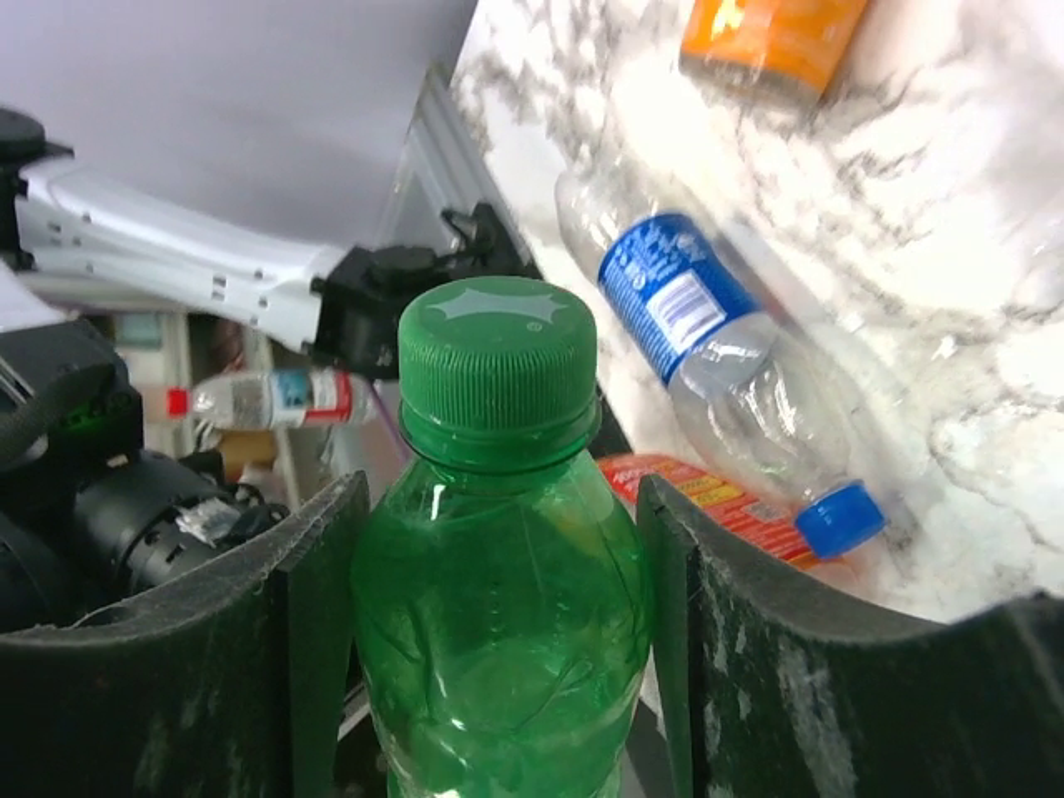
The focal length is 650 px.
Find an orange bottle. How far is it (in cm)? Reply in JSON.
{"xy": [777, 49], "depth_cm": 24.6}
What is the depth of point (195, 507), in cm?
23.5
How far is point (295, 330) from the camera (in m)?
0.417
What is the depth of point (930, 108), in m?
0.247
